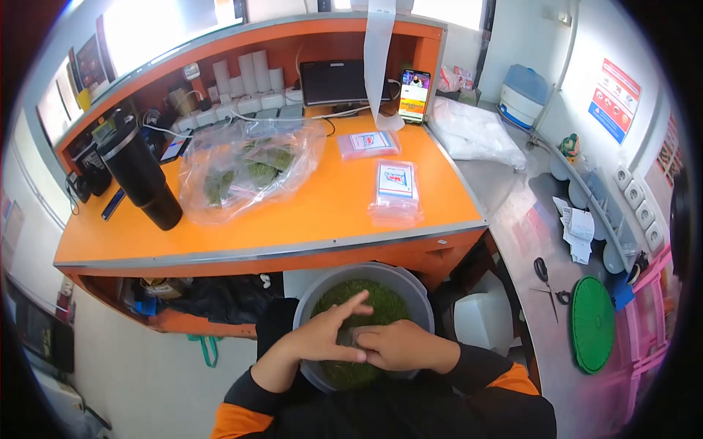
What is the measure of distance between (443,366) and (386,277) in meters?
0.24

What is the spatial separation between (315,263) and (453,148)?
0.45 metres

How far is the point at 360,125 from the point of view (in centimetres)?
54.8

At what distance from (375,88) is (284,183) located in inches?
12.89

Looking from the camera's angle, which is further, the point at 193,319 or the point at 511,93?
the point at 193,319

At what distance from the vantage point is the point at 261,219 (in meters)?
0.37

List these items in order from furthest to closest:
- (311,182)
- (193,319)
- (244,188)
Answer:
(193,319) > (311,182) > (244,188)

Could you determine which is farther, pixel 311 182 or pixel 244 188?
pixel 311 182

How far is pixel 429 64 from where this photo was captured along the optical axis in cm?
44.4

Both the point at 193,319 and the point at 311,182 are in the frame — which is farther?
the point at 193,319

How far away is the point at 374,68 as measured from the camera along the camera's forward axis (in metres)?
0.44

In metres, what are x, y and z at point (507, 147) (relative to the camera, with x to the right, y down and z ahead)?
(0.502, -0.234, 0.528)

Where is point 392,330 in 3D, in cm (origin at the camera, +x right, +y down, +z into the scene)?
(6.5, 14.3, 27.4)

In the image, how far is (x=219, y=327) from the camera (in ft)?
2.95

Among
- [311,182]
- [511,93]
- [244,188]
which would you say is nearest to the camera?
[244,188]

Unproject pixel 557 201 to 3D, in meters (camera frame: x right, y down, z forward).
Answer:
(0.637, -0.066, 0.441)

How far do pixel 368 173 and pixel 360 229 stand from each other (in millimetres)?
127

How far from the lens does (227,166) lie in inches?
15.90

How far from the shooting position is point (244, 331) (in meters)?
0.92

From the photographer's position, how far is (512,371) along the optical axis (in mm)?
214

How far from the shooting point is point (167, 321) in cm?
87.4

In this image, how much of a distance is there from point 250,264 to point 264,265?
0.097 ft

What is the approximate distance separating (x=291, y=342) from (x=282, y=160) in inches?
12.44
